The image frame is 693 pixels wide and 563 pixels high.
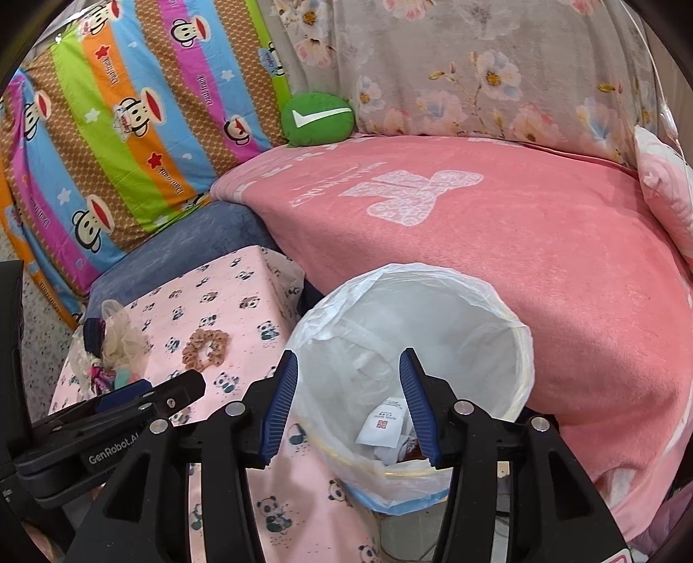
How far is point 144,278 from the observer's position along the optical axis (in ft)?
2.050

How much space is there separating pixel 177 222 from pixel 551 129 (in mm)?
1417

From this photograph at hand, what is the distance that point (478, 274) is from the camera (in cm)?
29.1

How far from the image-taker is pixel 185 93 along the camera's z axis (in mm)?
685

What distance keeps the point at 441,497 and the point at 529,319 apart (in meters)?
0.207

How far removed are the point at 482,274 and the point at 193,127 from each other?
3.750 ft

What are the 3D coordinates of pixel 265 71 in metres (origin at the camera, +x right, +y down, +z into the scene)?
(-0.386, -1.029, 0.896)

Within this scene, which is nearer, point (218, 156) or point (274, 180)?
point (274, 180)

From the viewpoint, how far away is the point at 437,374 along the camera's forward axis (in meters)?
0.412

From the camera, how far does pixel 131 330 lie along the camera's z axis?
0.343 metres

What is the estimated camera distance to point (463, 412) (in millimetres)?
73

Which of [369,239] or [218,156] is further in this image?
[218,156]

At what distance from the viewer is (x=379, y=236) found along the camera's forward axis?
39.4 centimetres

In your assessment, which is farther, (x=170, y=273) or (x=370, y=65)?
(x=370, y=65)

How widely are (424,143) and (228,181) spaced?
2.490 ft

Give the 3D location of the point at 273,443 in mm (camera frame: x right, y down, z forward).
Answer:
(-24, 49, 74)

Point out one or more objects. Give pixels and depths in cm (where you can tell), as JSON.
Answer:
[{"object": "tan scrunchie", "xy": [205, 349], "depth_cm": 33.4}, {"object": "green cushion", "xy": [318, 118], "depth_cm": 105.1}, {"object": "pink blanket", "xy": [498, 243], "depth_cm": 31.3}, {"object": "white hotel sachet", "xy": [383, 427], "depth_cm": 37.5}, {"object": "dark red scrunchie", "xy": [415, 454]}, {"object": "white bag", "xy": [516, 329], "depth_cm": 23.7}]

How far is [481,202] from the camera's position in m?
0.400
